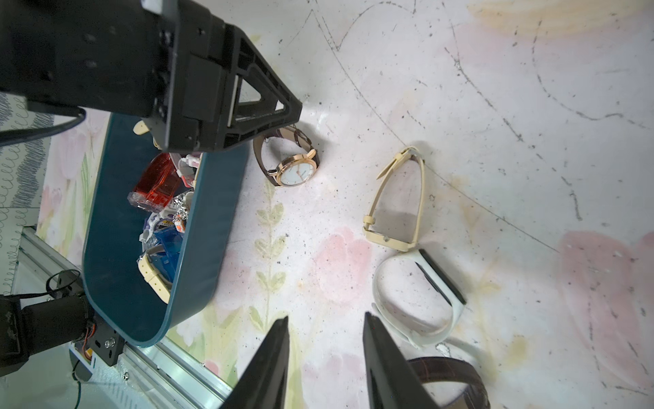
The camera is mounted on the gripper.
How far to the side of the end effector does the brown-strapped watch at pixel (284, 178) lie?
left 0.039 meters
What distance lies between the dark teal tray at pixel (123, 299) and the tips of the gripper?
0.304 meters
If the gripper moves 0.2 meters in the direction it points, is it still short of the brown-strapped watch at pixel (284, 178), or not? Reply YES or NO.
NO
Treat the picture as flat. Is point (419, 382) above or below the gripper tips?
below
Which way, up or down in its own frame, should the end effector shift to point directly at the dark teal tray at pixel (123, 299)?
down
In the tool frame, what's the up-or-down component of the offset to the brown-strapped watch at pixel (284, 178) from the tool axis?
up 0.006 meters
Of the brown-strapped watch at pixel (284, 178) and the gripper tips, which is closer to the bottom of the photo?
the gripper tips
